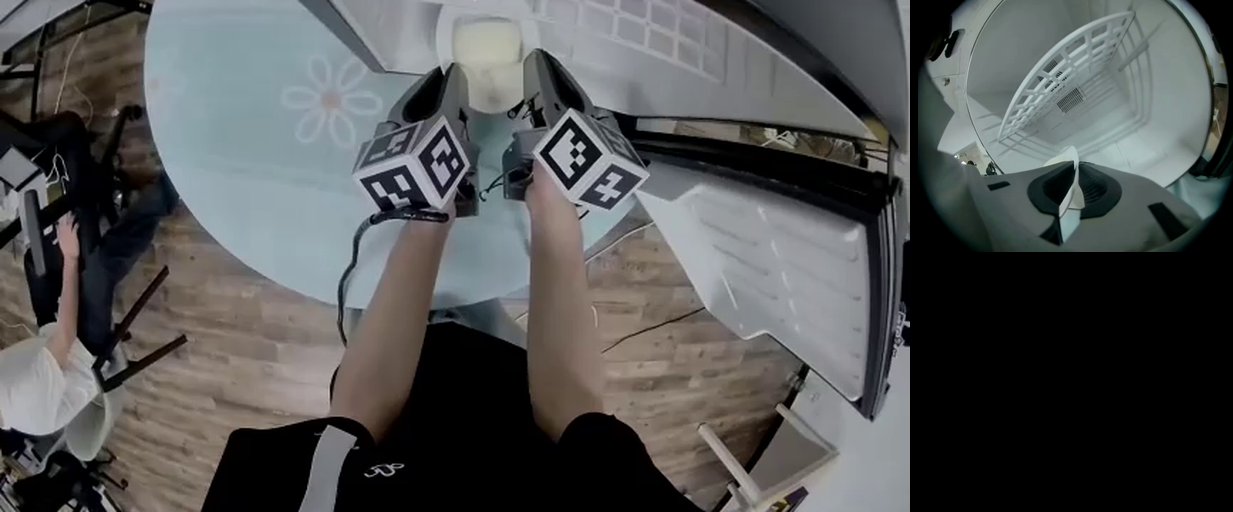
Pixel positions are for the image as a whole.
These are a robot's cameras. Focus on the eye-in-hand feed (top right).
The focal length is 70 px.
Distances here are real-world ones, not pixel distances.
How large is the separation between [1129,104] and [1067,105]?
0.20 metres

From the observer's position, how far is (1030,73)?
0.07 m

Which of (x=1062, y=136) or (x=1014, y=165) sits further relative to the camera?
(x=1062, y=136)

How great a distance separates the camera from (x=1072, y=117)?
254 millimetres

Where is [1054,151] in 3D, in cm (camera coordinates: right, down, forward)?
(-9.1, 11.2, 29.8)

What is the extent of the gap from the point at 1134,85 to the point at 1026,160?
1.171ft

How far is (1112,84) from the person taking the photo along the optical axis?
0.19m

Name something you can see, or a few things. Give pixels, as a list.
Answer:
- white wire shelf [1065,74]

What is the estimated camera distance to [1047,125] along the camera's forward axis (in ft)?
0.93

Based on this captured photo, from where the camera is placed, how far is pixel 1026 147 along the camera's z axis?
0.675ft

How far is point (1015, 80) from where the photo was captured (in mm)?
210

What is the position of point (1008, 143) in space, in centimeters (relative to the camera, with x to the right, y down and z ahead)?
(-19.0, 5.3, 16.1)

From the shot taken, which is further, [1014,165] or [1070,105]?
[1070,105]

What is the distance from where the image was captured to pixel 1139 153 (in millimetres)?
129

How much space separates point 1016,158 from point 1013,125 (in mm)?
97

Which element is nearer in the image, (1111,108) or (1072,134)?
(1111,108)

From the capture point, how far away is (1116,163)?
149 millimetres

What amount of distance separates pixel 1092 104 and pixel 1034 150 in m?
0.25
